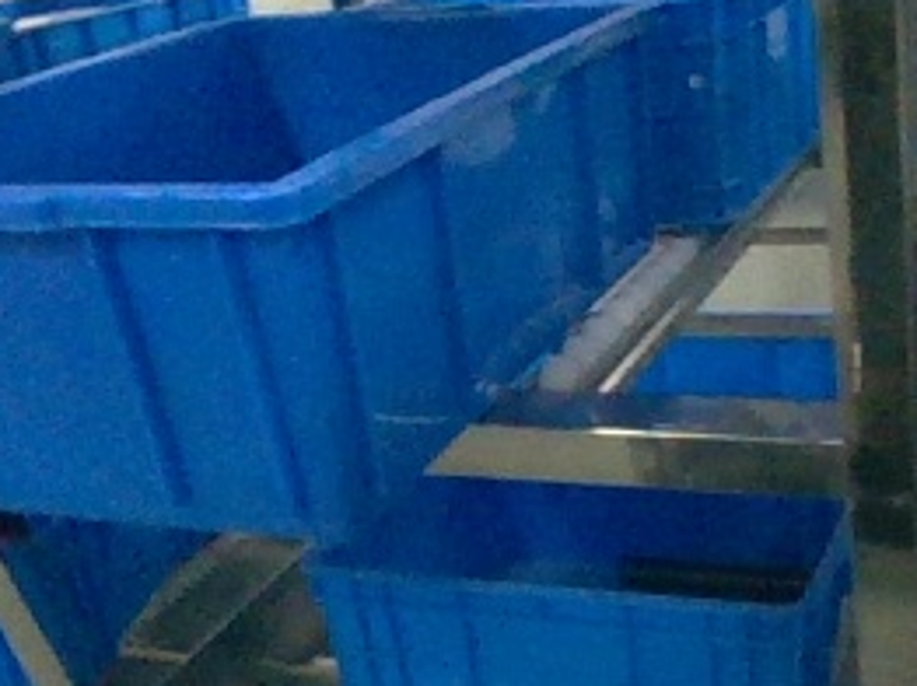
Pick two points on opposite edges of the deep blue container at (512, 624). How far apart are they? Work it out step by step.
Real size ≈ 40.8 cm
Edge pixels: (327, 612), (834, 646)
Size in the image = √((834 − 327)² + (646 − 612)²) = 508 px
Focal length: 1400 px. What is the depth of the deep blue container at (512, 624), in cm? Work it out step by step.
Depth = focal length × real size ÷ size in the image = 1400 × 40.8 ÷ 508 = 112.4 cm
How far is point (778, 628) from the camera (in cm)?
100.5
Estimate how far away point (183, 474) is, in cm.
66.0
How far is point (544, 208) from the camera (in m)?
0.812
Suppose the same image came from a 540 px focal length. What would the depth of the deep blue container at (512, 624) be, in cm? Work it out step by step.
Depth = focal length × real size ÷ size in the image = 540 × 40.8 ÷ 508 = 43.4 cm
